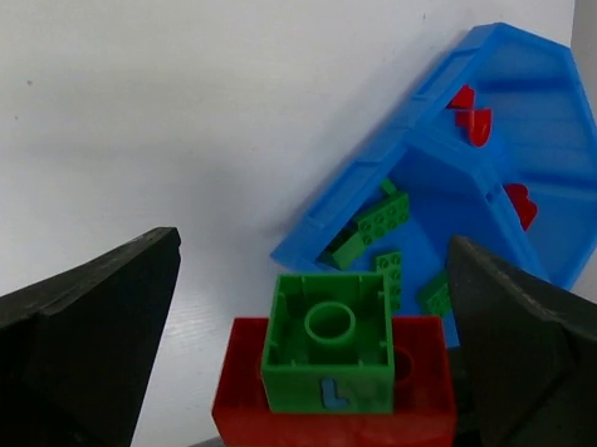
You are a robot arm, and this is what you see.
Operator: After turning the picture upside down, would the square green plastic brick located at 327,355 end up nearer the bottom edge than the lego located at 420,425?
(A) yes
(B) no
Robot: (A)
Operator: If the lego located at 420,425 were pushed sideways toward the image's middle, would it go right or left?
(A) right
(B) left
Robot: (B)
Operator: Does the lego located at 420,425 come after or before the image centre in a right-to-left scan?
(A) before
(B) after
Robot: (A)
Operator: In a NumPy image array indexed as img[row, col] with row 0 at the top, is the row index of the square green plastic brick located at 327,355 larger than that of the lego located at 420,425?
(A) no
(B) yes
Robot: (A)
